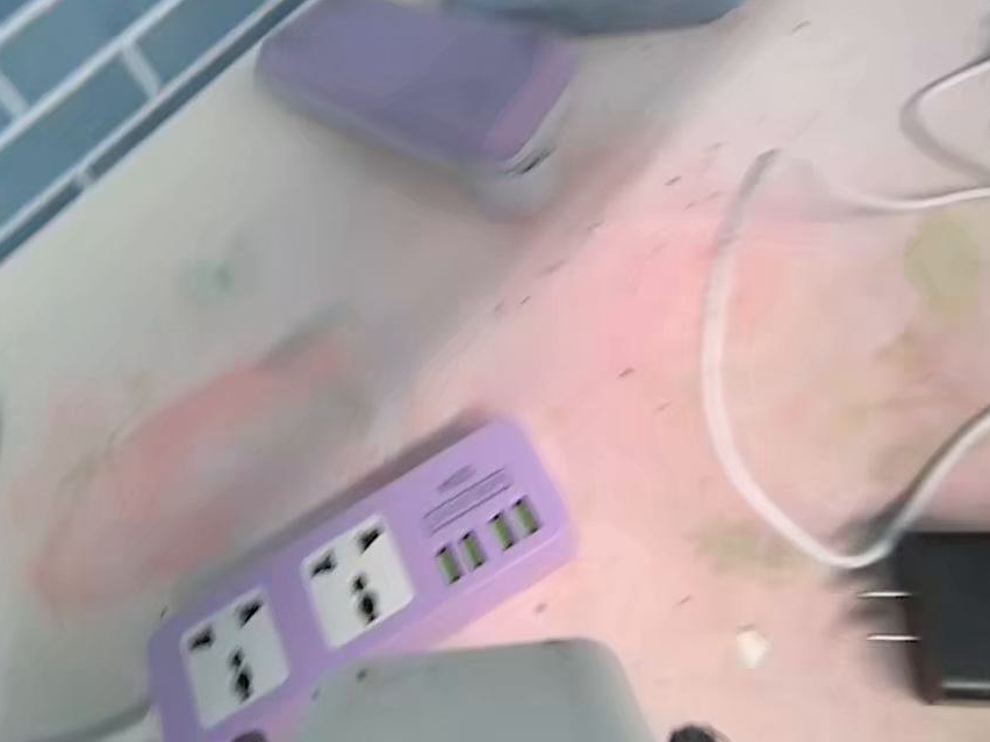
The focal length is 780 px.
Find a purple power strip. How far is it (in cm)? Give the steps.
Pixel: (391, 571)
Opposite edges: (155, 711), (547, 476)
Size in the image = √((547 - 155)² + (711 - 476)²) = 457 px
Real size ≈ 15.4 cm
Distance = focal length · real size / size in the image = 780 · 15.4 / 457 = 26.3 cm
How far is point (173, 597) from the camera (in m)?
0.317
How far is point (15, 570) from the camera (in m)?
0.337
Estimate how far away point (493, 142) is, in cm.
33.9
